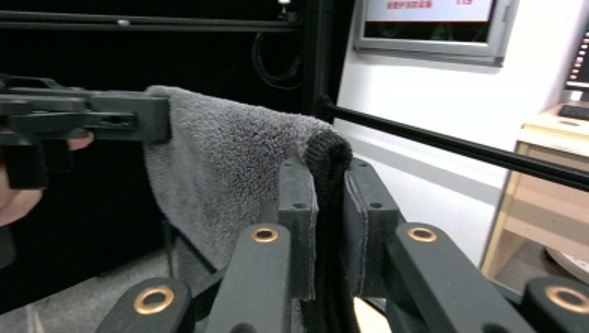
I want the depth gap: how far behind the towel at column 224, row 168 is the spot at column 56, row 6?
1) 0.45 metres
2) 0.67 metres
2) 0.67 metres
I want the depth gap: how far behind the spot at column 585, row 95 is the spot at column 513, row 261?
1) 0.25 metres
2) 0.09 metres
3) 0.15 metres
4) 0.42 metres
1) 0.25 metres
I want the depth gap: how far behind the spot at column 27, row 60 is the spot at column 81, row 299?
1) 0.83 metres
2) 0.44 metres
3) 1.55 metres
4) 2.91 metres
2) 0.44 metres
